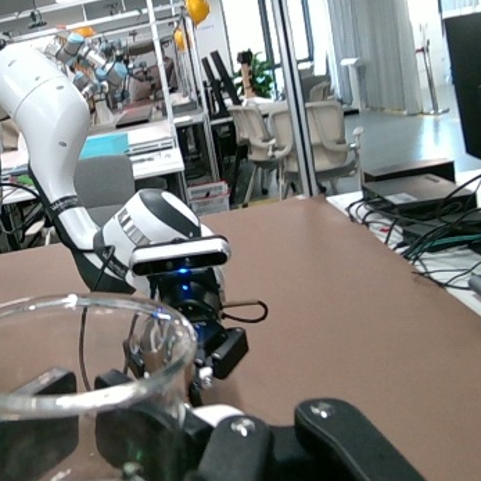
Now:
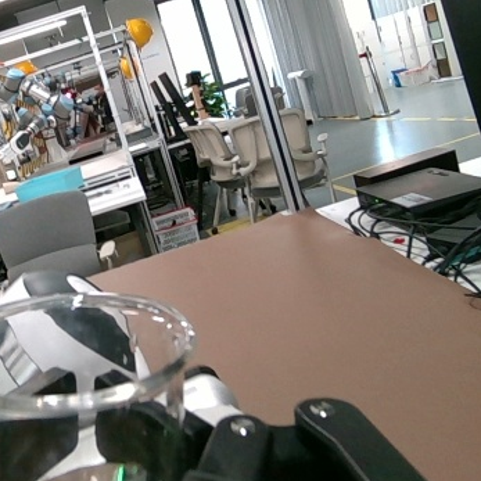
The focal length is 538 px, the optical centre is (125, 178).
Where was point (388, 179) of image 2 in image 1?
[390, 179]
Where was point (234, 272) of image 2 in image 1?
[248, 239]
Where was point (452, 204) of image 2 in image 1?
[430, 206]
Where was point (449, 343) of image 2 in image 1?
[389, 303]
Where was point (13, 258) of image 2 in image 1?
hidden
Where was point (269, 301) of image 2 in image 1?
[270, 263]
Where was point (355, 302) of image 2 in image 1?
[333, 270]
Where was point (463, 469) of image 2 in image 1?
[365, 372]
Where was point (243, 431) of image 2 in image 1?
on the gripper
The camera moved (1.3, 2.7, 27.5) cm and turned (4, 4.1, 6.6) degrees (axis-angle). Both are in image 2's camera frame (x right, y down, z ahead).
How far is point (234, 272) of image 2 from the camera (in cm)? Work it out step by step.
In image 1: (248, 239)
Lens distortion: small
Without the rotation = (248, 239) rotated by (-4, -4.1, -6.6) degrees = (217, 264)
Shift in x = 217 - 234 = -17 px
Pixels from centre = 217 - 125 = 92 px
Depth = (focal length × move right - pixels from centre × move ahead) / shift = (538 × 1.3 - 92 × 27.5) / (-17) = (699.4 - 2530) / (-17) = -1830.6 / (-17) = 107.7 cm
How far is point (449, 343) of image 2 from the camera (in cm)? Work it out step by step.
In image 1: (389, 303)
Lens distortion: too large to triangulate
Depth ≈ 65.3 cm
